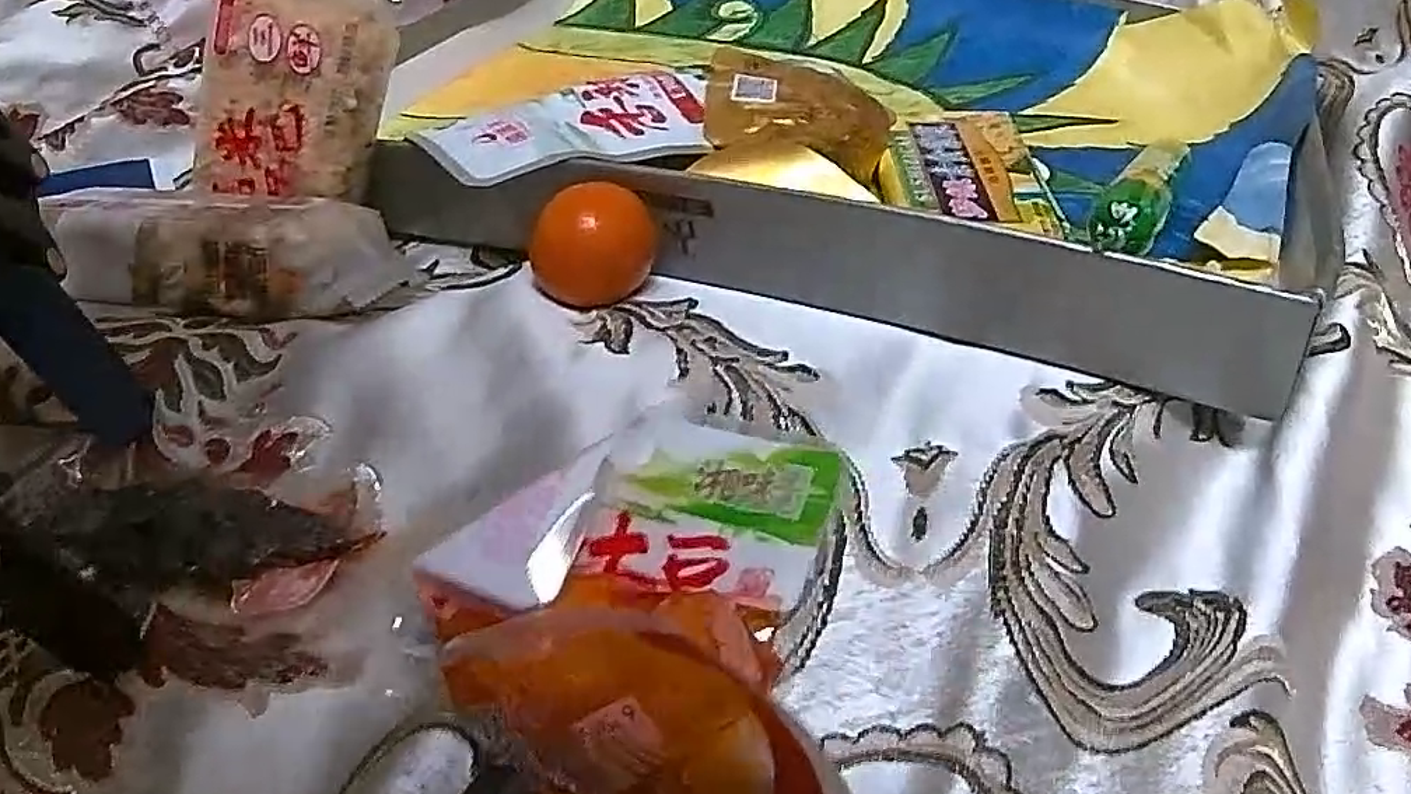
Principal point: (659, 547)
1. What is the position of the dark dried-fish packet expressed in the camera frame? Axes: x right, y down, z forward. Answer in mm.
[-99, -1, 210]
